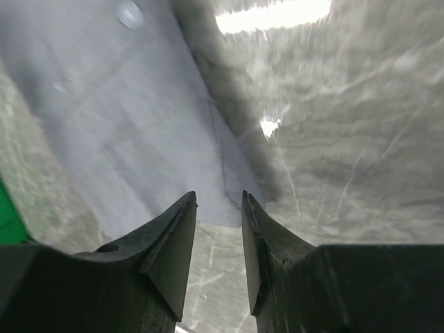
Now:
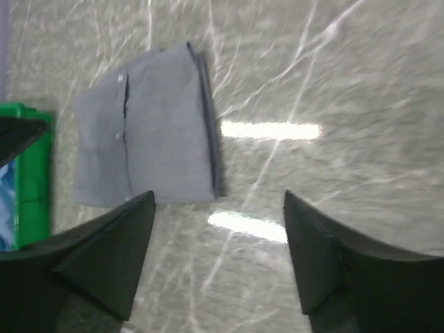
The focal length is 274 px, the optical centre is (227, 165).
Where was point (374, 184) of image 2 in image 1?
[321, 97]
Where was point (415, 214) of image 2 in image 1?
[395, 145]
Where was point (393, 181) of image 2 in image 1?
[354, 88]
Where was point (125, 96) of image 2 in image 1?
out of view
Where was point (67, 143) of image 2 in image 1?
out of view
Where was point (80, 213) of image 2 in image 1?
[18, 174]
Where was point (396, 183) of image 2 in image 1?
[359, 91]
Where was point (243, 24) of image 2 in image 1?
out of view
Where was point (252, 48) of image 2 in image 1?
out of view
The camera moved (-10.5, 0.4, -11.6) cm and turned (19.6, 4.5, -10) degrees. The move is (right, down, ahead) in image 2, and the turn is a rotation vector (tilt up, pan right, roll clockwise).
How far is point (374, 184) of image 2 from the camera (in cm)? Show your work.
Same point in image 1: (321, 97)
Lens distortion: small
Without the rotation = (321, 97) rotated by (-19.6, -4.5, 10) degrees = (298, 207)
Disparity in x = 298 - 374 = -76 px
Pixels from centre = 298 - 227 = 71 px
Depth = (focal length * move right - pixels from centre * move ahead) / disparity = (274 * (-10.5) - 71 * (-11.6)) / (-76) = (-2877 - (-823.6)) / (-76) = -2053.4 / (-76) = 27.0 cm
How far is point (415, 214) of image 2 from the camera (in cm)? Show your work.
Same point in image 1: (395, 145)
Lens distortion: small
Without the rotation = (395, 145) rotated by (-19.6, -4.5, 10) degrees = (367, 267)
Disparity in y = 267 - 214 = 53 px
Pixels from centre = 267 - 165 = 102 px
Depth = (focal length * move down - pixels from centre * move ahead) / disparity = (274 * 0.4 - 102 * (-11.6)) / 53 = (109.6 - (-1183.2)) / 53 = 1292.8 / 53 = 24.4 cm
